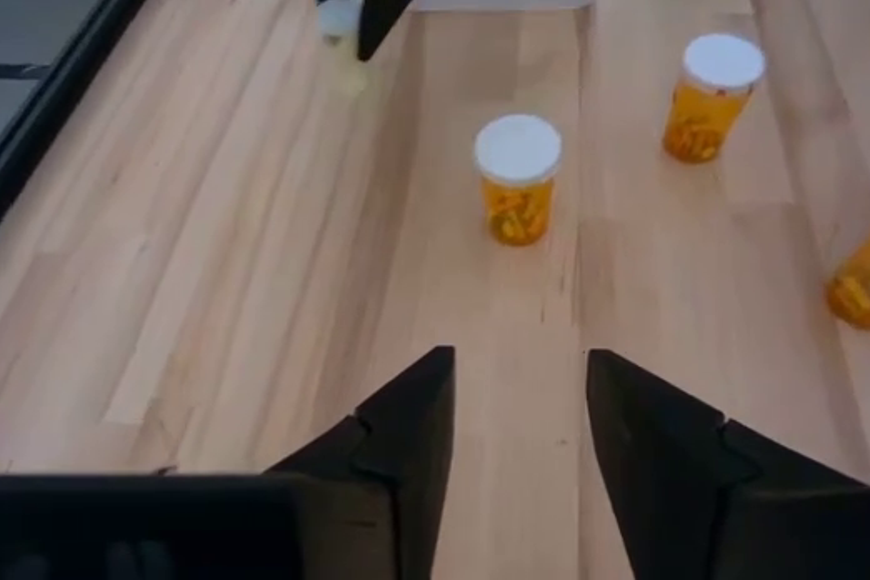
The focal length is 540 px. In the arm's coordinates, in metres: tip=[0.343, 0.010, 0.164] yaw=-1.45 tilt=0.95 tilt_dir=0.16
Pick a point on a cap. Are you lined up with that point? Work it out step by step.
Cap: pixel (724, 62)
Where the gripper would land, going straight down: (530, 532)
Gap right in the image ≈ 0.123 m
Gap up in the image ≈ 0.231 m
Image right, in the arm's axes = (cos(yaw), sin(yaw)) = (cos(-1.45), sin(-1.45)) = (0.121, -0.993)
Image up, in the arm's axes = (-sin(yaw), cos(yaw)) = (0.993, 0.121)
Move = gap right × image right + gap up × image up = 0.123 × (0.121, -0.993) + 0.231 × (0.993, 0.121) = (0.244, -0.094) m
New position = tip + move = (0.343, 0.010) + (0.244, -0.094) = (0.587, -0.084) m
Length of the move = √(0.244² + (-0.094)²) = 0.261 m
Lined up (within 0.02 m)? 0.261 ≥ 0.02, so no
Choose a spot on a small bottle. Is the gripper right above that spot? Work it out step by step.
Small bottle: pixel (517, 144)
Where the gripper would land, going straight down: (530, 532)
Gap right in the image ≈ 0.002 m
Gap up in the image ≈ 0.176 m
Image right, in the arm's axes = (cos(yaw), sin(yaw)) = (cos(-1.45), sin(-1.45)) = (0.121, -0.993)
Image up, in the arm's axes = (-sin(yaw), cos(yaw)) = (0.993, 0.121)
Move = gap right × image right + gap up × image up = 0.002 × (0.121, -0.993) + 0.176 × (0.993, 0.121) = (0.175, 0.019) m
New position = tip + move = (0.343, 0.010) + (0.175, 0.019) = (0.518, 0.029) m
Length of the move = √(0.175² + 0.019²) = 0.176 m
Lined up (within 0.02 m)? 0.176 ≥ 0.02, so no
